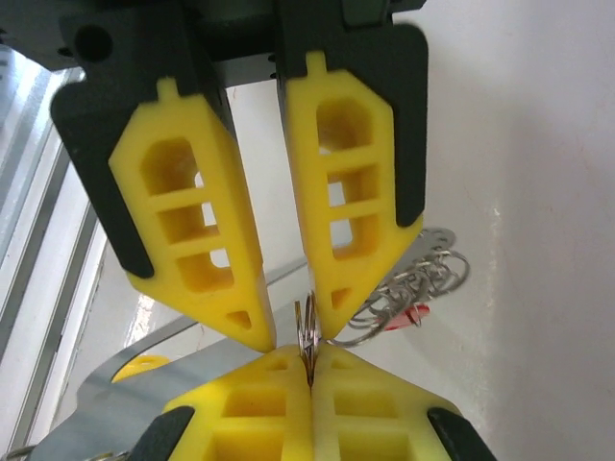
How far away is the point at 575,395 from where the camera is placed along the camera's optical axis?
228mm

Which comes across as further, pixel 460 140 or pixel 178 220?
pixel 460 140

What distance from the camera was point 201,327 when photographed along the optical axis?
0.741 ft

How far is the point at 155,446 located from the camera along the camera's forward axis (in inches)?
2.11

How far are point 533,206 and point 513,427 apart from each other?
5.49 inches

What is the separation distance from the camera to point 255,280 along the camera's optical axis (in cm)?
8.3

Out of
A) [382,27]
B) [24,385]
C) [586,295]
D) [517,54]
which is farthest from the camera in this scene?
[517,54]

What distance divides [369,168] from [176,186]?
0.043 m

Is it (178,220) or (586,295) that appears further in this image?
(586,295)

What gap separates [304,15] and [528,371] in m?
0.248

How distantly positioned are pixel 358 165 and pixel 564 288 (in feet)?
0.762

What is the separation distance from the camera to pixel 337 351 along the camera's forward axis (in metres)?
0.086

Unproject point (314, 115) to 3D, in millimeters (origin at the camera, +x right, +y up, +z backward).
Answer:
(2, 22, -71)

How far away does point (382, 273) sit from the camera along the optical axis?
0.284 feet

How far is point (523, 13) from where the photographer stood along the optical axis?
282 millimetres

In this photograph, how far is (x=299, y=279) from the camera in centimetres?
23.4

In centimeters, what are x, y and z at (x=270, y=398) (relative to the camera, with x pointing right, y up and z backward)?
(-0.7, -3.2, -7.1)

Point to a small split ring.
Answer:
(307,331)
